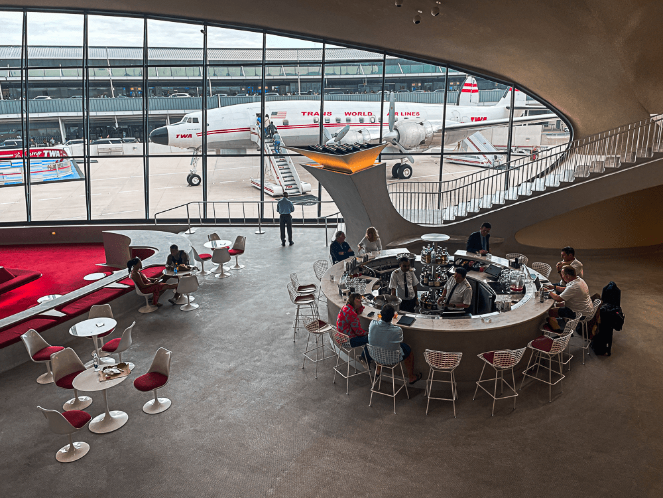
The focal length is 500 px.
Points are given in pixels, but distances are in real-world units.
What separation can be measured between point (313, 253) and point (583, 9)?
757 centimetres

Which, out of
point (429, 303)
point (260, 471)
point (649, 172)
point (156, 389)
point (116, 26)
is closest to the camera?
point (260, 471)

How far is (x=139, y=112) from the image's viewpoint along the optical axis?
15031 millimetres

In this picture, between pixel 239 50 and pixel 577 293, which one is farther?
pixel 239 50

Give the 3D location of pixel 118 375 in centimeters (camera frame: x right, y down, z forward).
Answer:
(-251, 149, 595)

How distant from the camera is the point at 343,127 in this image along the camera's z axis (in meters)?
15.4

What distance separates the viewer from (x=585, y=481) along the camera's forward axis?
5.08m

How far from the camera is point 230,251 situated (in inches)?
465

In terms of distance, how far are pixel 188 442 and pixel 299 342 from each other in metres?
2.73

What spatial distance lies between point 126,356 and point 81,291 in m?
2.17

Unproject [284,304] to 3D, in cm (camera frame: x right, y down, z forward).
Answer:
(-91, 107, 973)

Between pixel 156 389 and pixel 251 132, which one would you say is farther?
pixel 251 132

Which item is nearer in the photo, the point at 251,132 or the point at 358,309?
the point at 358,309

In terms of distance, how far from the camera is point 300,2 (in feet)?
39.8

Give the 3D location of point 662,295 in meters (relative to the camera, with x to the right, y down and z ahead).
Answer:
(6.46, 0.90, 9.84)

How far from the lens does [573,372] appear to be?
714 centimetres

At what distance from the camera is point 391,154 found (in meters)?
15.2

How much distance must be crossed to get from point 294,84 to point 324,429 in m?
11.6

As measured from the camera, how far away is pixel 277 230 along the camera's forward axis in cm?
1493

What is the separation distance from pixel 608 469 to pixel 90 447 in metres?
5.66

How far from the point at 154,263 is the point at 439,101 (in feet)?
30.7

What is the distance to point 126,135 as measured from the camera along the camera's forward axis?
1511 centimetres

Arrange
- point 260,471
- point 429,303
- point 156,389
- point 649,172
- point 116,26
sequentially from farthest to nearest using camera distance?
point 116,26 → point 649,172 → point 429,303 → point 156,389 → point 260,471
